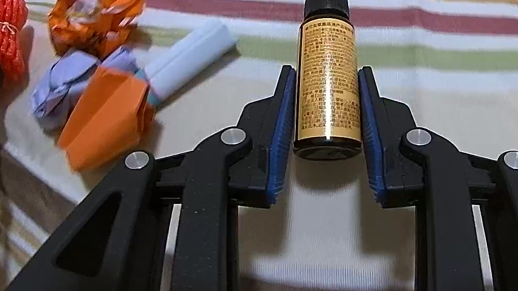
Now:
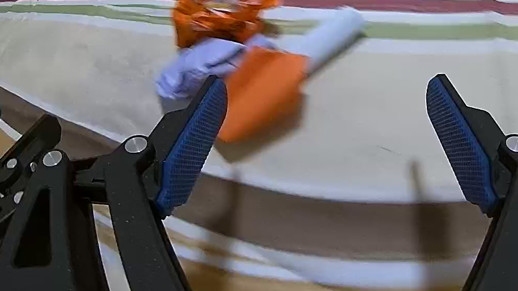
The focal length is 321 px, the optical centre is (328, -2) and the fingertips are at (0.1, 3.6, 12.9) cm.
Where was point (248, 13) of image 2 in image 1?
[108, 22]
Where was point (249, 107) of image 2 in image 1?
[90, 140]
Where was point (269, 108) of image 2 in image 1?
[109, 141]
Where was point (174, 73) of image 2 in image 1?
[45, 88]
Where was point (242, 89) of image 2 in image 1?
[88, 116]
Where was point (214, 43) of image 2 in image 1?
[75, 56]
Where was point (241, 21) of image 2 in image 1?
[100, 32]
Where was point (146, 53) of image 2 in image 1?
[37, 59]
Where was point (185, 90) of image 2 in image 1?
[43, 109]
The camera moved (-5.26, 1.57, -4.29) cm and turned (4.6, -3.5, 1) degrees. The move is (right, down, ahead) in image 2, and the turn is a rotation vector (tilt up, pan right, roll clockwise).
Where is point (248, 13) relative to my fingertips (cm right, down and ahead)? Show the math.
In image 1: (108, 22)
Lens distortion: too large to triangulate
Depth by eye ≈ 17.4 cm
Right of the camera = (x - centre x) * depth / focal length = (248 - 328) * 17.4 / 321 = -4.3 cm
Down from the camera = (y - centre y) * depth / focal length = (13 - (-2)) * 17.4 / 321 = 0.8 cm
Offset = (right, down, depth) - fingertips = (-4.3, 0.8, 17.4) - (0.1, 3.6, 12.9) = (-4.4, -2.8, 4.5) cm
Would the fingertips close on that exact spot? no
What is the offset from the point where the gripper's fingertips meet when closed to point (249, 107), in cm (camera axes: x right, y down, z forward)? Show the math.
In image 1: (90, 140)
Lens distortion: too large to triangulate
Depth by eye ≈ 14.0 cm
Right of the camera ≈ -3.6 cm
Down from the camera ≈ 5.1 cm
Offset = (right, down, depth) - fingertips = (-3.6, 5.1, 14.0) - (0.1, 3.6, 12.9) = (-3.7, 1.5, 1.1) cm
Would the fingertips close on that exact spot? maybe
